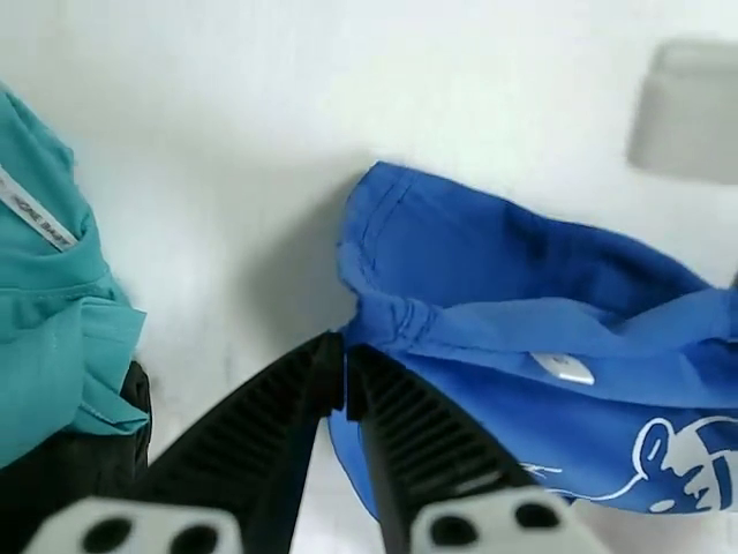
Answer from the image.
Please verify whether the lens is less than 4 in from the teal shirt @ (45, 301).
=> no
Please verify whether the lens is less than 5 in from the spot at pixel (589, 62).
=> no
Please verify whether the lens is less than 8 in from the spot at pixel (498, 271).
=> no
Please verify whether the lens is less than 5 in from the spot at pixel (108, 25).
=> no
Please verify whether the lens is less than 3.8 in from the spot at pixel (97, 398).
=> no
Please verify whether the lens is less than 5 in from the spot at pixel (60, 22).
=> no
